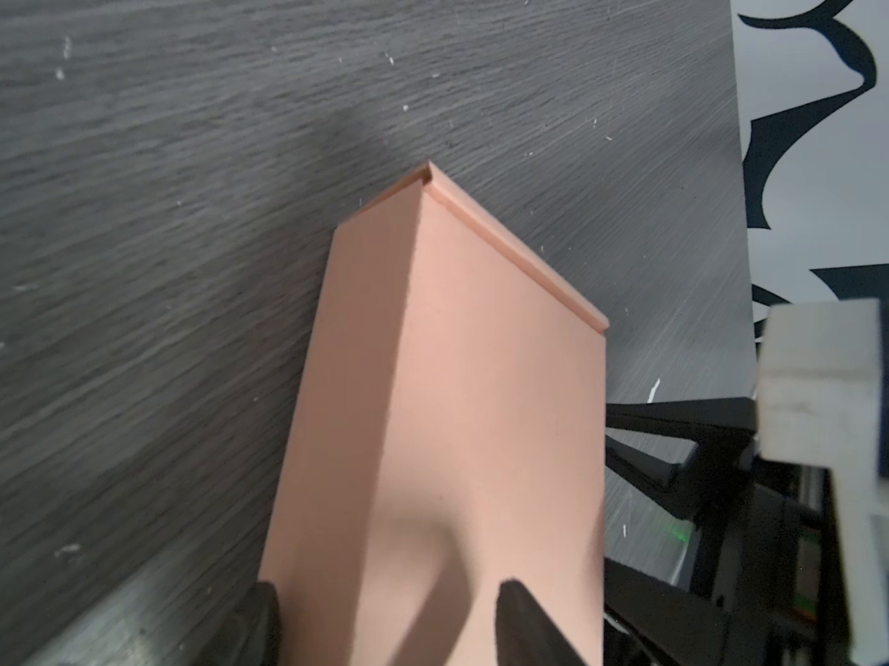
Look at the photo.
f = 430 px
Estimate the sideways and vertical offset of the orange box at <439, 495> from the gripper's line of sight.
13 millimetres to the right, 19 millimetres up.
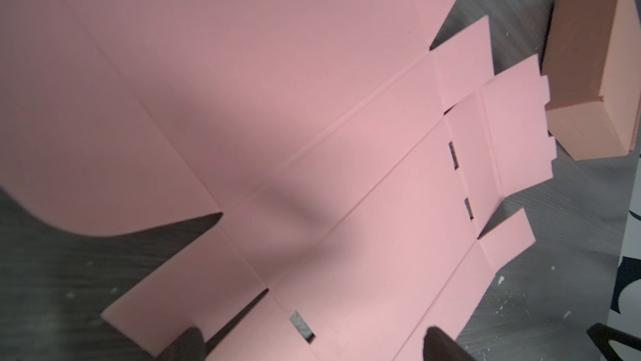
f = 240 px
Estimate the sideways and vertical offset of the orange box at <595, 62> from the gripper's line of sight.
227 millimetres to the right, 95 millimetres up.
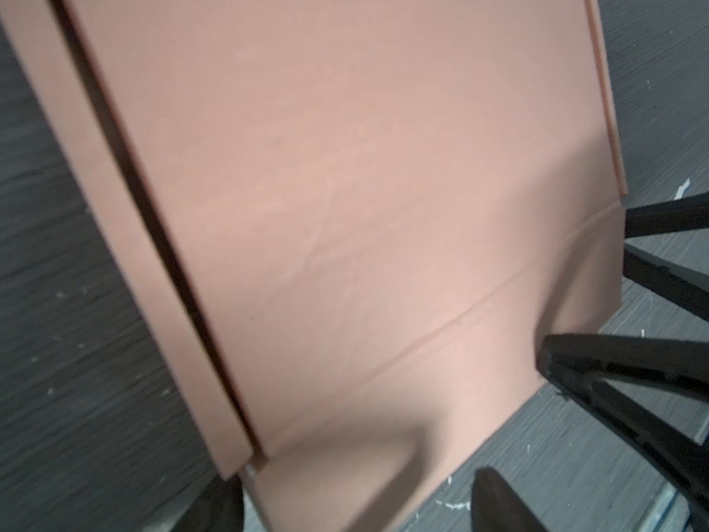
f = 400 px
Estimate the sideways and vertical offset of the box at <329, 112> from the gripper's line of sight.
4 millimetres to the left, 78 millimetres up.
